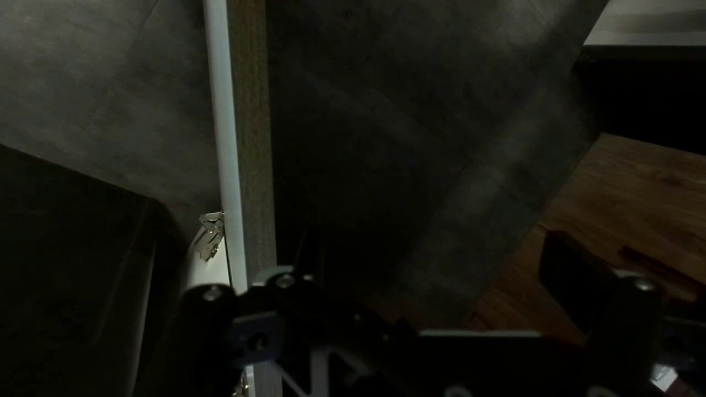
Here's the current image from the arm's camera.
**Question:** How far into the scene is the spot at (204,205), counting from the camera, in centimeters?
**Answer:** 105.8 centimeters

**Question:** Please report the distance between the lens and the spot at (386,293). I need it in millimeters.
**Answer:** 1320 millimeters

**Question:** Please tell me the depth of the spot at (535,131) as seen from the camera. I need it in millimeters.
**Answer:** 1264 millimeters

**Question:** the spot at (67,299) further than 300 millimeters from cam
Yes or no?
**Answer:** yes

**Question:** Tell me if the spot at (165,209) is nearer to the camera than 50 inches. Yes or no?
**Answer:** yes

